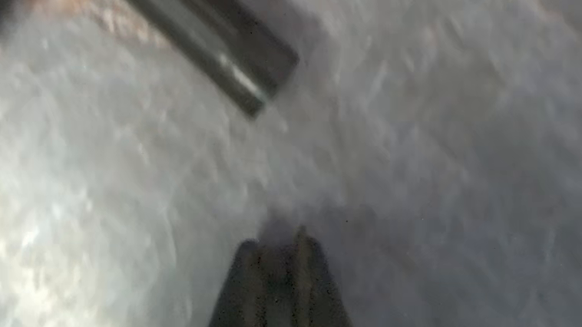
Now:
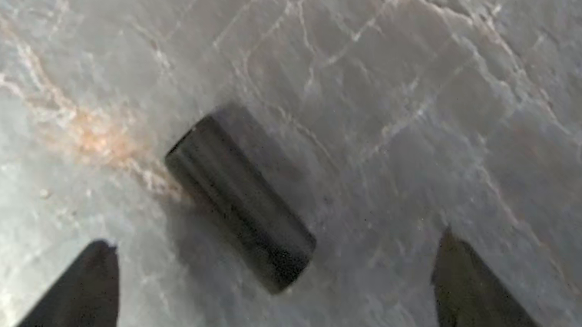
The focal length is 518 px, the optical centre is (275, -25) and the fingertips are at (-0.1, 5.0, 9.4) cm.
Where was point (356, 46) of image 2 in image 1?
out of view
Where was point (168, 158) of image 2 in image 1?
out of view
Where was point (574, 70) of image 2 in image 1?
out of view
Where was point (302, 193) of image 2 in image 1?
[284, 14]
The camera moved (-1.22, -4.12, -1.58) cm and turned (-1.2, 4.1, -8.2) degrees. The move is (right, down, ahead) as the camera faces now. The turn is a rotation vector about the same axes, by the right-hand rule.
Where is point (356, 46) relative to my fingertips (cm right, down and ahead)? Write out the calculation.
Same point in image 1: out of view, so can't triangulate
Depth by eye ≈ 11.9 cm
Right of the camera = (x - centre x) × depth / focal length = (356 - 275) × 11.9 / 518 = 1.9 cm
Down from the camera = (y - centre y) × depth / focal length = (46 - (-25)) × 11.9 / 518 = 1.6 cm
Offset = (right, down, depth) - fingertips = (1.9, 1.6, 11.9) - (-0.1, 5.0, 9.4) = (2.0, -3.4, 2.5) cm
Between the fingers? no
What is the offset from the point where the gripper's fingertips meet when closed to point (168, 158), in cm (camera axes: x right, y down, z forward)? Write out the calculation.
Same point in image 1: out of view, so can't triangulate
Depth by eye ≈ 11.1 cm
Right of the camera ≈ -2.3 cm
Down from the camera ≈ 3.7 cm
Offset = (right, down, depth) - fingertips = (-2.3, 3.7, 11.1) - (-0.1, 5.0, 9.4) = (-2.2, -1.3, 1.7) cm
Between the fingers? no
